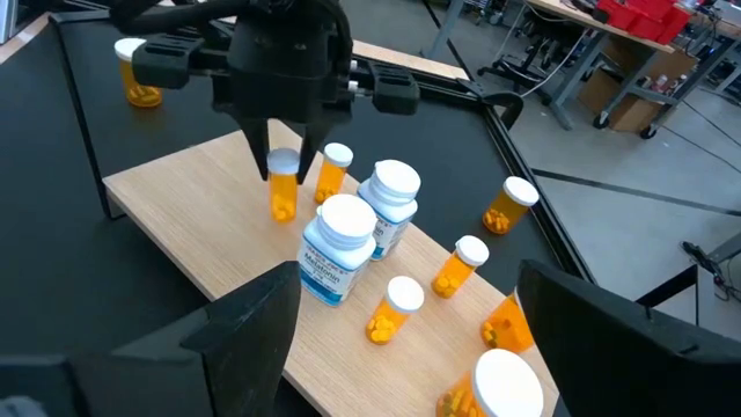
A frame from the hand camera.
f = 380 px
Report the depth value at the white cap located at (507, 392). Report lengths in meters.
0.221m
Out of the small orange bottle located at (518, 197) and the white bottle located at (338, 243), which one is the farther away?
the small orange bottle
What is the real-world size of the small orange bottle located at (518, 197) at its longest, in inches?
3.1in
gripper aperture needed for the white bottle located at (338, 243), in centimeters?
4.9cm
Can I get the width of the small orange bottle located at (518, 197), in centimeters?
3.9cm
